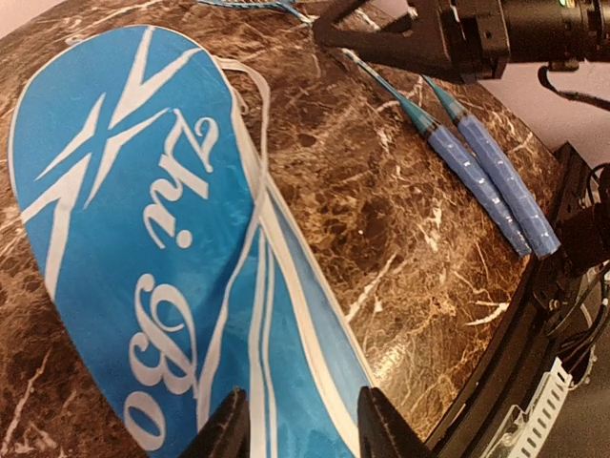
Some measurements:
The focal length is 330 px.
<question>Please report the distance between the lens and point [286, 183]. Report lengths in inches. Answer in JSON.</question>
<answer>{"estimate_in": 10.3}</answer>
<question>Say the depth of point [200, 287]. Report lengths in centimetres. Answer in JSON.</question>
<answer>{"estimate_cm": 20.3}</answer>
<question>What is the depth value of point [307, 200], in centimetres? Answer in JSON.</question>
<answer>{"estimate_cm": 26.0}</answer>
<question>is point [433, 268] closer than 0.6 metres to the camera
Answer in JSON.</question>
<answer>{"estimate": true}</answer>
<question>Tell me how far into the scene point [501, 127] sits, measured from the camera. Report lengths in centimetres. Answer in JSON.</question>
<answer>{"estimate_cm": 35.1}</answer>
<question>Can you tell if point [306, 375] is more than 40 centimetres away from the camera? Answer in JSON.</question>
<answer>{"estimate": false}</answer>
